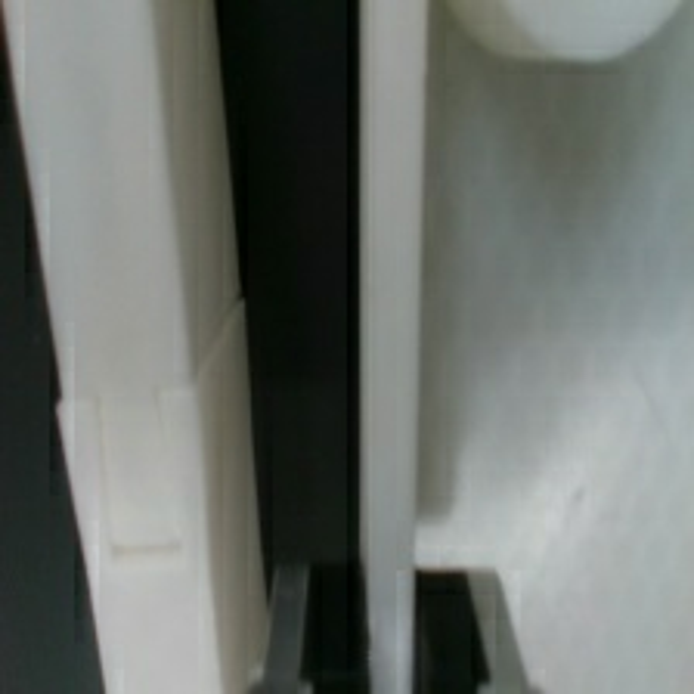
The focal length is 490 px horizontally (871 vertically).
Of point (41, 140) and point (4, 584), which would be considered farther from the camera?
point (4, 584)

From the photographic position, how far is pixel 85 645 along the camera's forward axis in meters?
0.126

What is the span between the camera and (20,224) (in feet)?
0.350

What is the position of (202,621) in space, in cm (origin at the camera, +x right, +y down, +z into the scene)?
(-2.6, 2.7, 8.5)

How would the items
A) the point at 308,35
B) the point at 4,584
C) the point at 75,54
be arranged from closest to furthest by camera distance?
the point at 75,54
the point at 308,35
the point at 4,584

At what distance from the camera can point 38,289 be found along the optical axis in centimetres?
10.9

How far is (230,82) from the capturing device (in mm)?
98

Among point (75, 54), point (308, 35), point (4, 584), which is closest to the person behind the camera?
point (75, 54)

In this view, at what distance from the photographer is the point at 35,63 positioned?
2.76 inches

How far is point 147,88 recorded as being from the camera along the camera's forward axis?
2.80 inches

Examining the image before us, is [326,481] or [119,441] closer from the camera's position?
[119,441]

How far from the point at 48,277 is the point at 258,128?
0.134 ft

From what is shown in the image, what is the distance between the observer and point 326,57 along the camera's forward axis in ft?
0.317

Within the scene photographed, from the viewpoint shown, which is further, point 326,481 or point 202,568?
point 326,481

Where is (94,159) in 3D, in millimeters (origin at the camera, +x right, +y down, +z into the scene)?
(-38, -15, 73)

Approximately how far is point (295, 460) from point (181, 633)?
3.4 centimetres

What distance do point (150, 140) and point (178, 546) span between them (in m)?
0.038

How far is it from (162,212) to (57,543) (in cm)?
7.5

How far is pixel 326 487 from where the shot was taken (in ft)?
0.368

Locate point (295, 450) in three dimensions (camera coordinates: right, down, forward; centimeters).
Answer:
(-1.3, 1.4, 11.1)

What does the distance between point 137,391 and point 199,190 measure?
22 mm

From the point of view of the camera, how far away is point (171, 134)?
7.4 cm

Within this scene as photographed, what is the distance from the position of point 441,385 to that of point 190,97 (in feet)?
0.166
